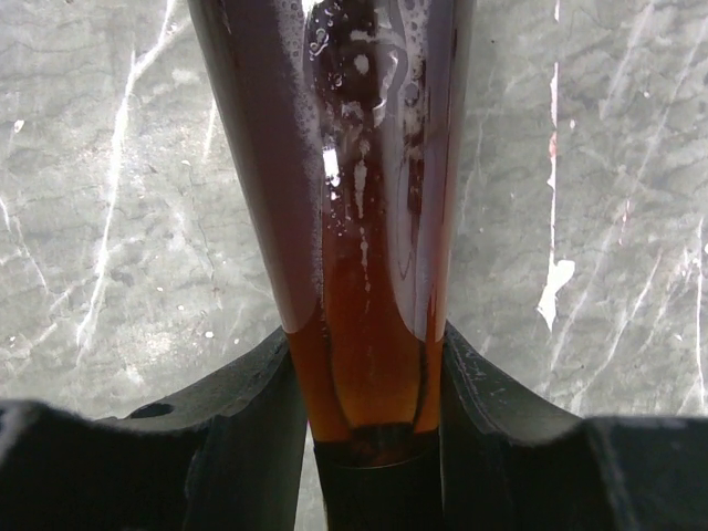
Work out how far the surface at <527, 23> is from the camera's viewpoint.
7.3 inches
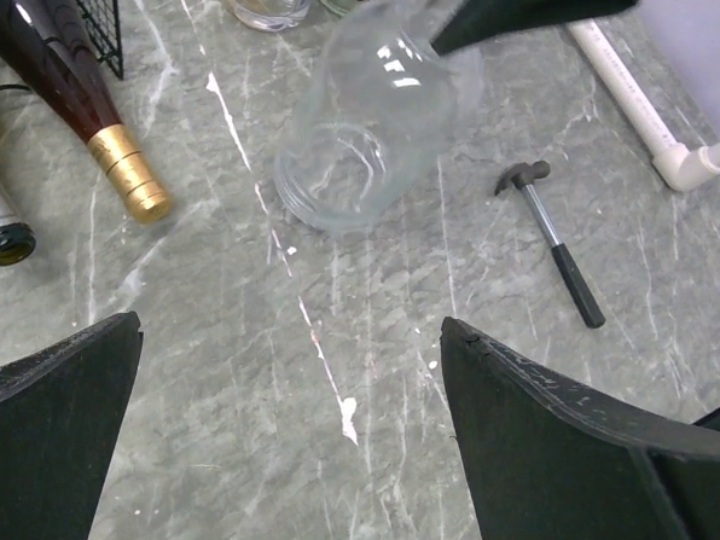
Work out how far the surface at <325, 523> is from the camera's viewpoint.
13.6 inches
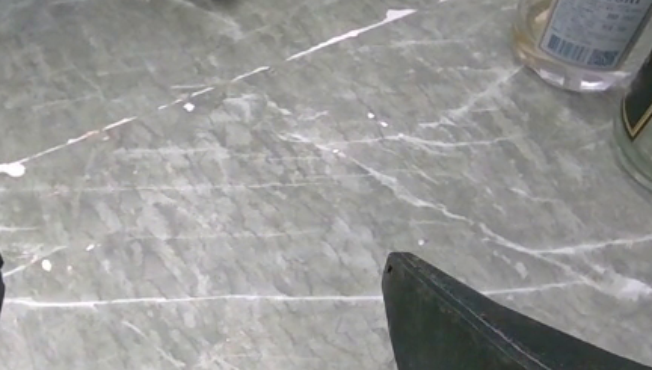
Work out how far the surface at <163, 118> is from the camera's viewpoint.
17.3 inches
